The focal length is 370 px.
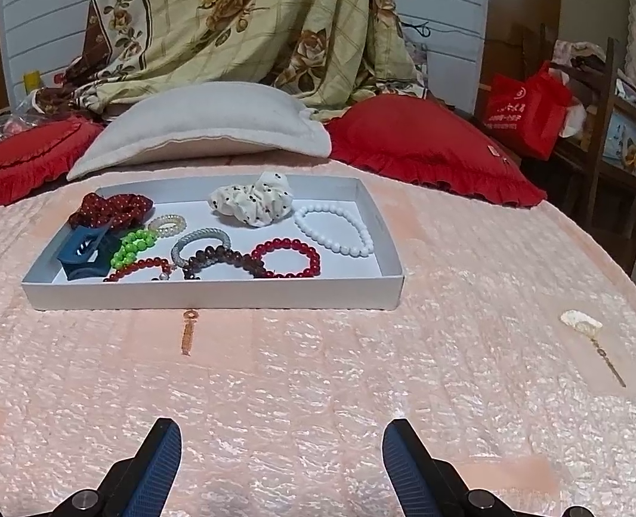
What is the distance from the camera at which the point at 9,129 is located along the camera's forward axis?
795 millimetres

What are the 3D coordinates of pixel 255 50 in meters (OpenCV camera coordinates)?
(-0.147, -0.569, 0.870)

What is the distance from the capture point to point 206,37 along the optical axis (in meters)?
0.914

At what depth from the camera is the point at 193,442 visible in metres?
0.187

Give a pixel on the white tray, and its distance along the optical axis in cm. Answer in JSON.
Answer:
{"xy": [213, 296], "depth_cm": 28.1}

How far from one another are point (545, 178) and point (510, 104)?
0.282 metres

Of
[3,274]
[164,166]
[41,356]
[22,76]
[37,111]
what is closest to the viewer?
[41,356]

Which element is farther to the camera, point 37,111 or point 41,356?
point 37,111

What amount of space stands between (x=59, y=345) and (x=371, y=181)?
0.449 meters

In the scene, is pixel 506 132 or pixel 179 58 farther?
pixel 506 132

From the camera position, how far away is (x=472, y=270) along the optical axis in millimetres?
364

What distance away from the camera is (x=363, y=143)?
0.598 m

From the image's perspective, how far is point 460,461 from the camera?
0.189 m

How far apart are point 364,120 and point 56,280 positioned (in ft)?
1.776

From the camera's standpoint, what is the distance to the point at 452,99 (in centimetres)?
125.6

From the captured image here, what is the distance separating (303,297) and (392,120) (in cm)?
44.5

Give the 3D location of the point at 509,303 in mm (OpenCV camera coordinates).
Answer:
(187, 35, 323)

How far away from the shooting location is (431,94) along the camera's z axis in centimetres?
107.1
